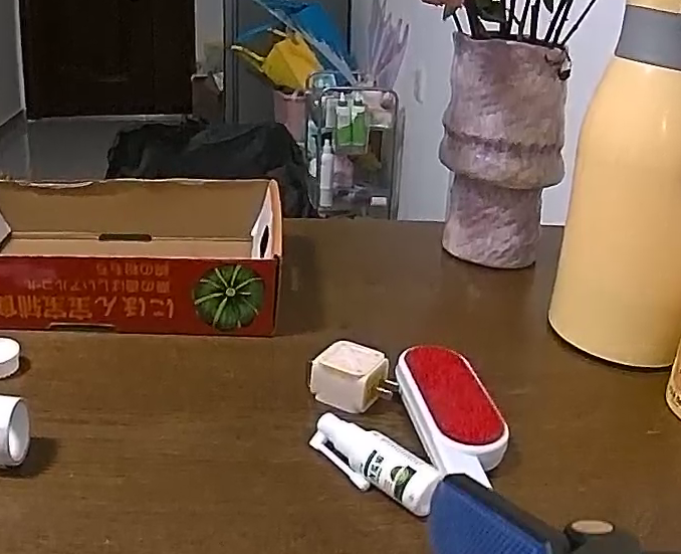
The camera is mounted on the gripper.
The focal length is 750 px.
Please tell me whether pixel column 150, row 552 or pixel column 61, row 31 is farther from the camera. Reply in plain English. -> Pixel column 61, row 31 is further away.
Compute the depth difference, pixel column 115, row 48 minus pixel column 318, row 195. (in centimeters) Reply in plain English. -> Estimated 232.3 cm.
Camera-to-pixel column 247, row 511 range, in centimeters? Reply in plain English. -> I'd say 41.9 cm.
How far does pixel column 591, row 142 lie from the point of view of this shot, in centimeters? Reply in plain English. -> Roughly 59.7 cm.
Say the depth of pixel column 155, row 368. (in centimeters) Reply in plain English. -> I'd say 55.5 cm.
